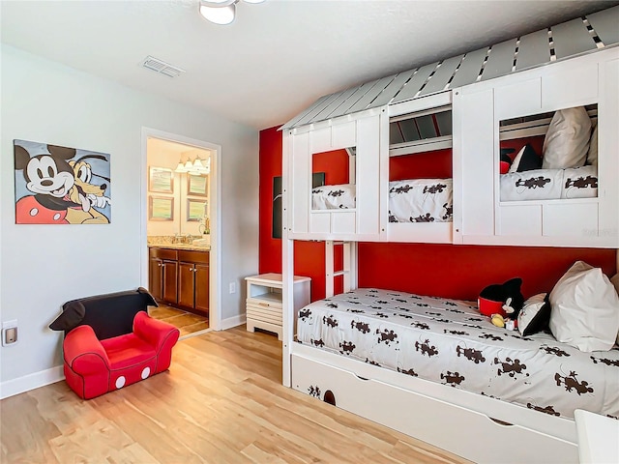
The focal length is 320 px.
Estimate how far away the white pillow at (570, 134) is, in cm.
157.4
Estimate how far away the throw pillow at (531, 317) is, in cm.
169.4
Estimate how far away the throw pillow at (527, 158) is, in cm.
182.6
